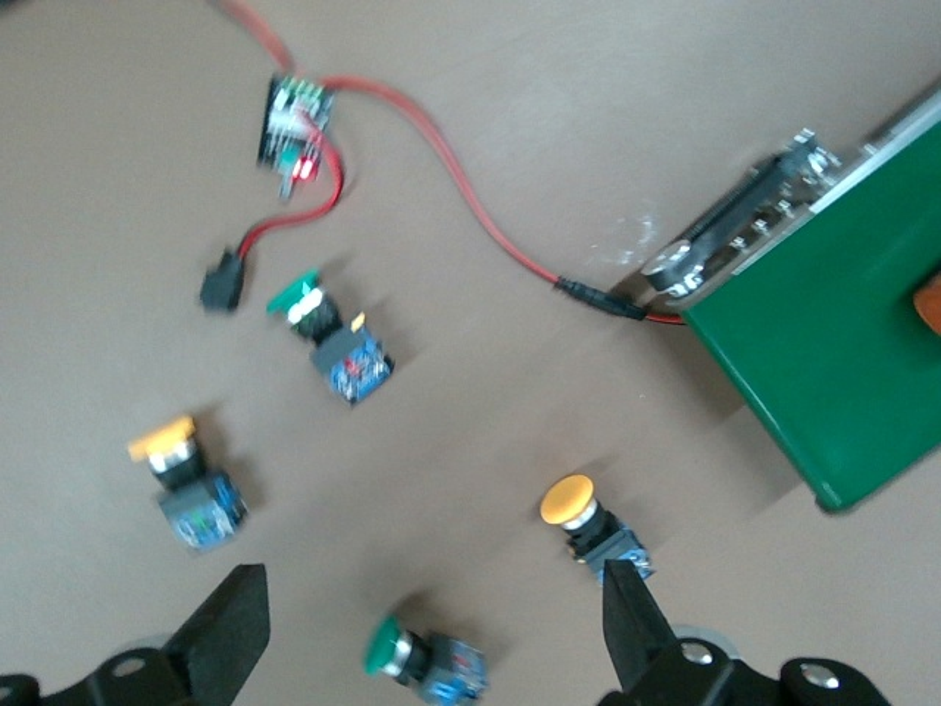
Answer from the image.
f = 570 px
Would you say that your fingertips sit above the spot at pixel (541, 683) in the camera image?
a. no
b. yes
b
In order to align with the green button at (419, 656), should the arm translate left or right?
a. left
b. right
a
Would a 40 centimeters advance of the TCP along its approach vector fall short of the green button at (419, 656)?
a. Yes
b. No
b
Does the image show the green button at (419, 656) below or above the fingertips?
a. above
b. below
b
